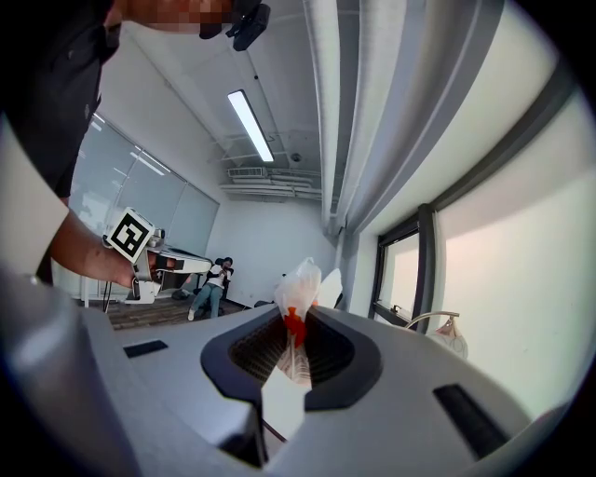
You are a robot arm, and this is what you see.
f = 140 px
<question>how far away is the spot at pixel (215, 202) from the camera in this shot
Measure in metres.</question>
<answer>3.24 meters.</answer>
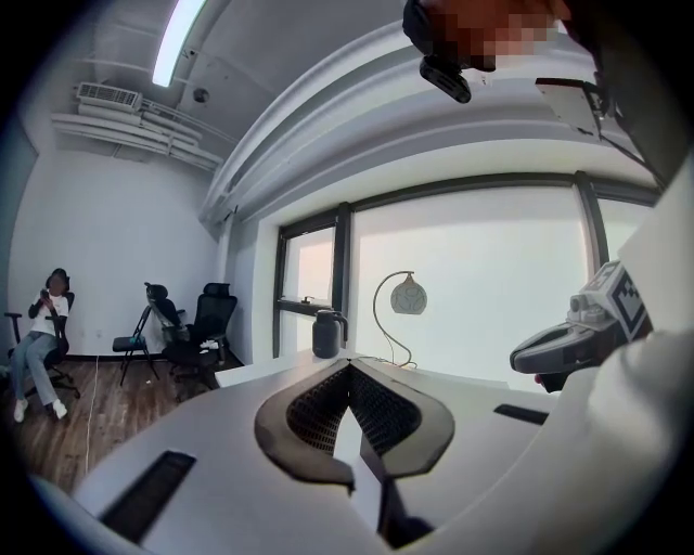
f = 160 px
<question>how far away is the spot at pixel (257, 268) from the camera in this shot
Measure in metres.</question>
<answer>1.59 meters.</answer>
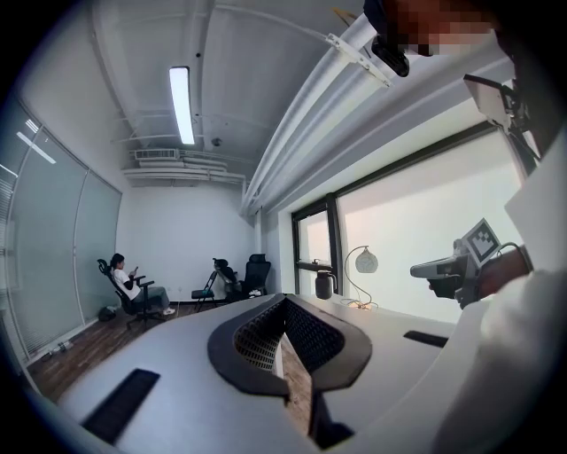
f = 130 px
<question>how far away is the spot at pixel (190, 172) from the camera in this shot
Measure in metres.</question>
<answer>2.26 meters.</answer>
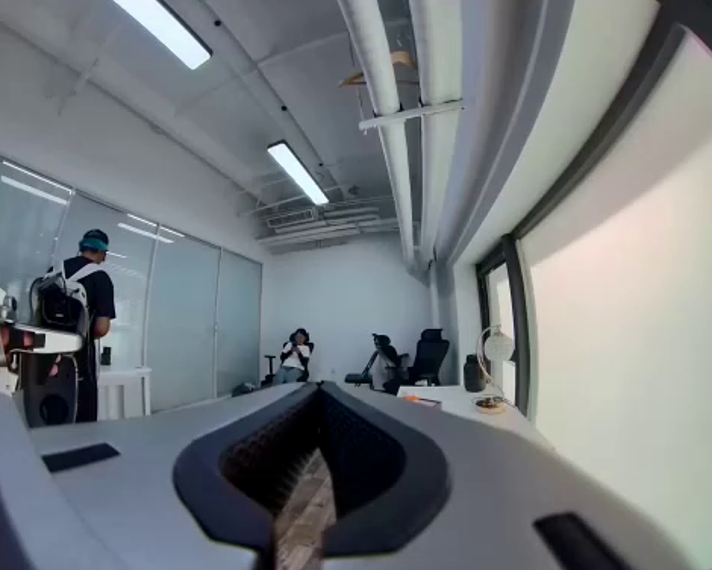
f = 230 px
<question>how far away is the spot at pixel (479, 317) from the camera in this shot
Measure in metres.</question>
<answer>2.43 meters.</answer>
